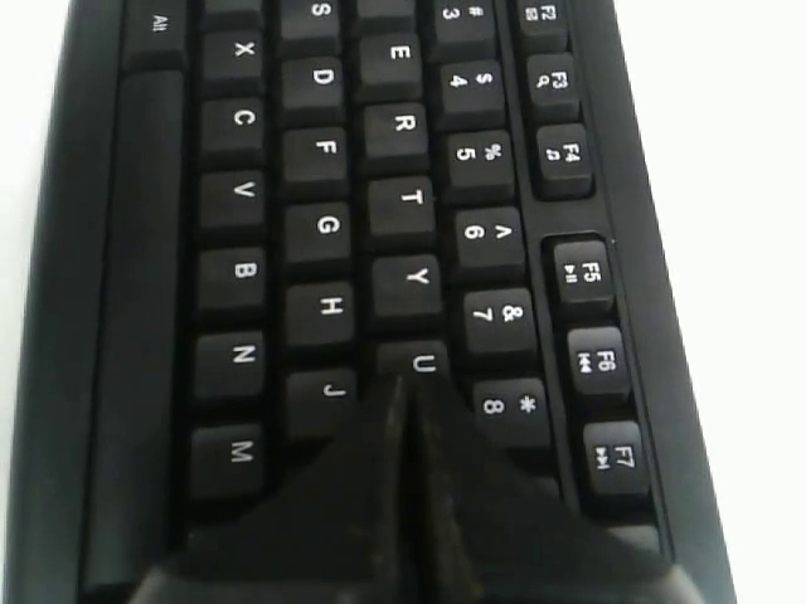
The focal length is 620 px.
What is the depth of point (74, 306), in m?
0.136
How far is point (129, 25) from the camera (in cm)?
15.5
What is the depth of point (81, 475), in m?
0.123
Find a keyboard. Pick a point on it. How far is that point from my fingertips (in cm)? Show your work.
Where the fingertips would meet: pixel (410, 450), depth: about 12.0 cm
Keyboard: pixel (306, 198), depth: about 13.9 cm
Ahead = object depth - fingertip depth = 13.9 - 12.0 = 1.9 cm
Right of the fingertips: about -2.3 cm
Down from the fingertips: about -5.1 cm
Distance = sqrt(ahead^2 + right^2 + down^2) = sqrt(1.9^2 + (-2.3)^2 + (-5.1)^2) = 5.9 cm
